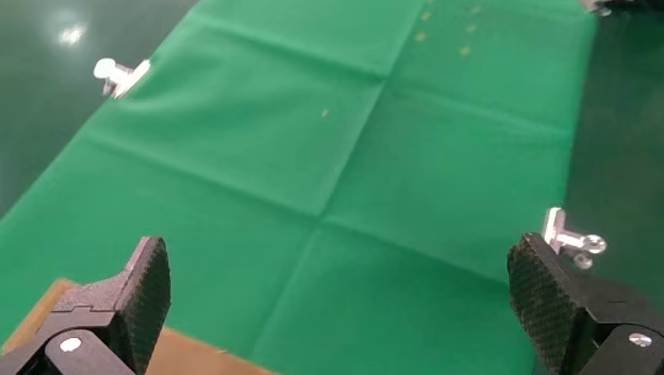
the depth at the surface at (x=134, y=169)?
0.646m

checking depth order, the surface at (x=42, y=143) or the surface at (x=488, y=351) nearer the camera?
the surface at (x=488, y=351)

Tell me the distance from the viewpoint to the surface at (x=159, y=80).
0.742m

